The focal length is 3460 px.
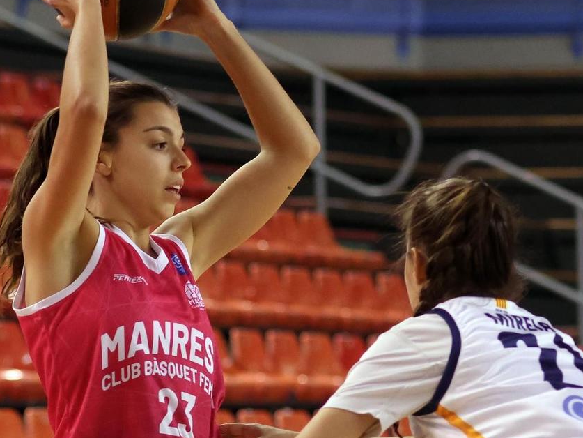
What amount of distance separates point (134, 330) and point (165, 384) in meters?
0.10

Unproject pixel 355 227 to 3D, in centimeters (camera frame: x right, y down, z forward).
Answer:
(48, 6, 2588)

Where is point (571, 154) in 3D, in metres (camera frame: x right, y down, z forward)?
(2.25, -0.52, 27.81)

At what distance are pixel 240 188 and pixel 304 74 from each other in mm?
21614

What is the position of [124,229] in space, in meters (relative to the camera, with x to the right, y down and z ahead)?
(-0.29, 0.02, 5.93)

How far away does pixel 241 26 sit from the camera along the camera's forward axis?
28.3 metres

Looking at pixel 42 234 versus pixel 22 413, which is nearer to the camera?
pixel 42 234

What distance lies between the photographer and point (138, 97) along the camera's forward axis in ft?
19.4

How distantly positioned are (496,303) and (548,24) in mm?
22778

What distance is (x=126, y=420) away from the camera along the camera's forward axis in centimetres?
557

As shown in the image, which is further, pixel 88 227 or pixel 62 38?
pixel 62 38

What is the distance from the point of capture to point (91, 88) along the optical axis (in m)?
5.46

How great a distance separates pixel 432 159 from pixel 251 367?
905 cm

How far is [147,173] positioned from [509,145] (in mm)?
22248

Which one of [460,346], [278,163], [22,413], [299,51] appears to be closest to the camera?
[460,346]

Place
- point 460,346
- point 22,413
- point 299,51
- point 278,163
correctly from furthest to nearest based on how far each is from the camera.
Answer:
point 299,51, point 22,413, point 278,163, point 460,346

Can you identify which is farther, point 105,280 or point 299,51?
point 299,51

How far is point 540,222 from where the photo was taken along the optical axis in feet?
89.1

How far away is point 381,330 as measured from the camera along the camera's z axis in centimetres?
2157

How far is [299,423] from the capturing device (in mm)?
16893

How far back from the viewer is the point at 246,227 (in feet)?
21.4

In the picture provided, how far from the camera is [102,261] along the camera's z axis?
564 centimetres

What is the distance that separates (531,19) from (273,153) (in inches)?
866
